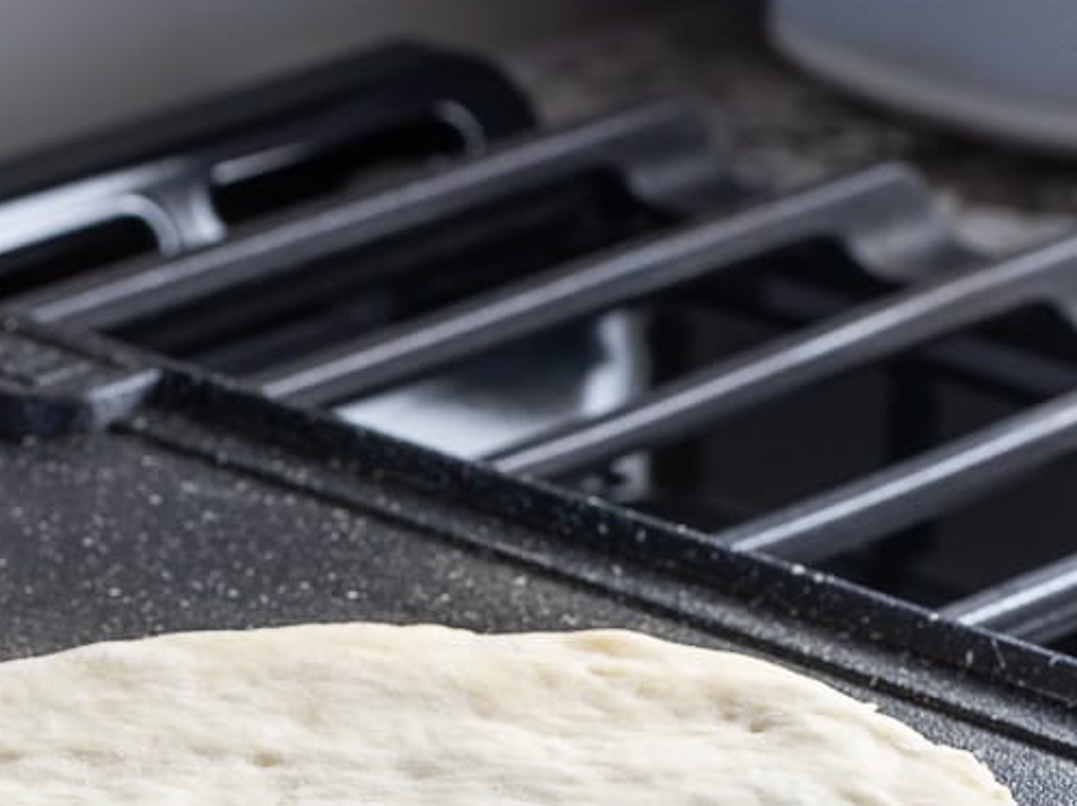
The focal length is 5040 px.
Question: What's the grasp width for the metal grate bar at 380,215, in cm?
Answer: Somewhere near 1.1 centimeters.

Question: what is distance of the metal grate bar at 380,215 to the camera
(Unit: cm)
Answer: About 110.3 centimeters from the camera.

